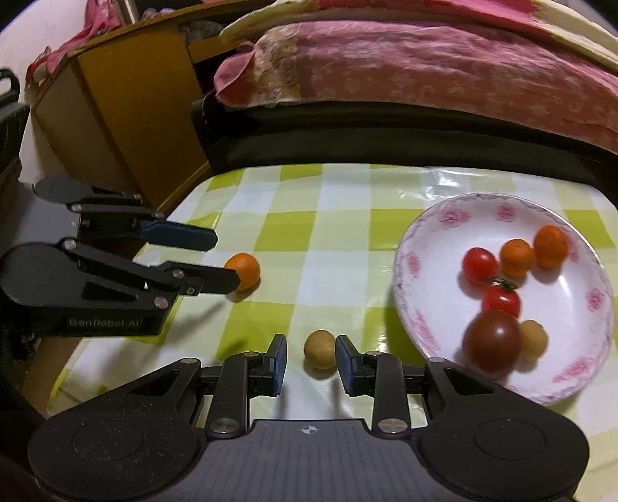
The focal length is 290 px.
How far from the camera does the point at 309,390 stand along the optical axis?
18.9cm

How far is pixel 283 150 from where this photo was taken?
1.170 ft

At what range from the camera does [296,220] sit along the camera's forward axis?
11.80 inches

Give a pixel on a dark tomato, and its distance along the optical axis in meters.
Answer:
[491,340], 0.133 meters

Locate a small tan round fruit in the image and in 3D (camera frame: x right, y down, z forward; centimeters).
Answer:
(320, 350), at (0.5, 5.1, 18.5)

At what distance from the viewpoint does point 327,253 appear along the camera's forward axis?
264mm

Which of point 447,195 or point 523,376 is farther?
point 447,195

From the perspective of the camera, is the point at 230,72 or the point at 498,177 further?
the point at 230,72

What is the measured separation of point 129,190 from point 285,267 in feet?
2.112

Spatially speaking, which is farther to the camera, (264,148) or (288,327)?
(264,148)

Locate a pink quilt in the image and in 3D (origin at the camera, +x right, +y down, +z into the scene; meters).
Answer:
(425, 66), at (0.122, -0.223, 0.231)

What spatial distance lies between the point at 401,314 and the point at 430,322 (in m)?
0.031

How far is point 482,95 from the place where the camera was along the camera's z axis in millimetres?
227

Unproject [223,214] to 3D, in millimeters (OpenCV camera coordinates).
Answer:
(-107, -70, 329)

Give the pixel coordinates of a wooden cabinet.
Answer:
(128, 128)

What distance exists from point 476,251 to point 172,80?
86.7cm

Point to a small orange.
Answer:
(243,271)

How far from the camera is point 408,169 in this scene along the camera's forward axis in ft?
0.975

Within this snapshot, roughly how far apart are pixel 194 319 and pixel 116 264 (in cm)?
13.3

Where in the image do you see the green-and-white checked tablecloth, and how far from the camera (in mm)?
(328, 216), 293 mm

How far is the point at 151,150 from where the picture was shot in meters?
0.644

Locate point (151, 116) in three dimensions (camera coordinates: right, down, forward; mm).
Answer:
(-438, -429, 610)

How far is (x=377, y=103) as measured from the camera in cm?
28.8
